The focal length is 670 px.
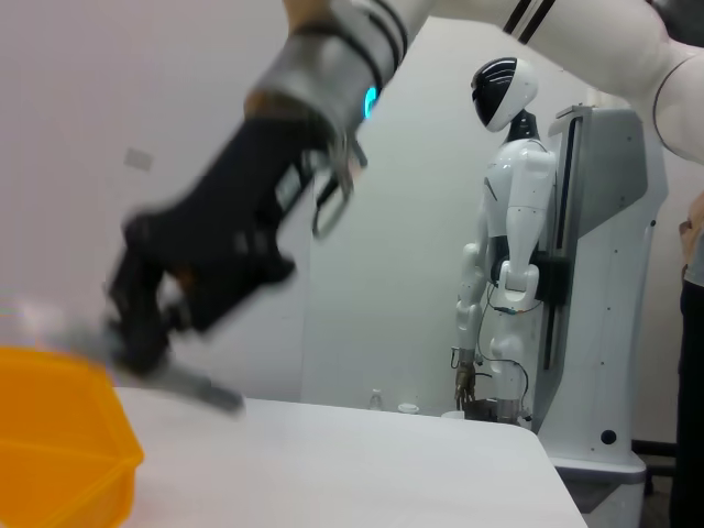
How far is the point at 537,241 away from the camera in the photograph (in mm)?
1802

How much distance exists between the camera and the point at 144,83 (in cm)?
77.0

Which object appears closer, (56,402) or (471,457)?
(56,402)

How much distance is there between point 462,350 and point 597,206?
729 millimetres

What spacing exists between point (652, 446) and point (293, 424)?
262.9 centimetres

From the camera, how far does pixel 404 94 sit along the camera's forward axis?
2714mm

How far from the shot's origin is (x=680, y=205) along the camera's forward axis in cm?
271.3

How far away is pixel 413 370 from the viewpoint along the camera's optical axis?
289.6 centimetres

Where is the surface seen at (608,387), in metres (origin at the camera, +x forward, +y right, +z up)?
(1.939, 0.759, -0.347)

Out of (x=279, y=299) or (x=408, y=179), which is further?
(x=408, y=179)

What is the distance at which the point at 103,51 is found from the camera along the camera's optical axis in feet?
2.51

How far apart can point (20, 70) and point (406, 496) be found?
62.3 cm

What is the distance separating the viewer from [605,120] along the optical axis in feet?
6.12

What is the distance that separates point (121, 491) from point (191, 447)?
7.96 inches

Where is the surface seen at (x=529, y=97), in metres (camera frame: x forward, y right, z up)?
(1.968, 0.540, 0.496)

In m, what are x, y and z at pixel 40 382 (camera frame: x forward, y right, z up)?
(0.431, -0.194, -0.073)

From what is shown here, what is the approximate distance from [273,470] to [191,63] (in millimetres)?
464

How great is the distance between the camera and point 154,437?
63.3cm

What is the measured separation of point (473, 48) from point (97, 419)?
254.6cm

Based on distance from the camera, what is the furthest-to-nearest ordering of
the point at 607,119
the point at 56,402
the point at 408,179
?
1. the point at 408,179
2. the point at 607,119
3. the point at 56,402

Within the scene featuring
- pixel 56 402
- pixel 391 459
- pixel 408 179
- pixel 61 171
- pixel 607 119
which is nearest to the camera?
pixel 56 402

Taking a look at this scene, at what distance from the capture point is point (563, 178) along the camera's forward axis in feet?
6.43

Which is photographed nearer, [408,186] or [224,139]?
[224,139]
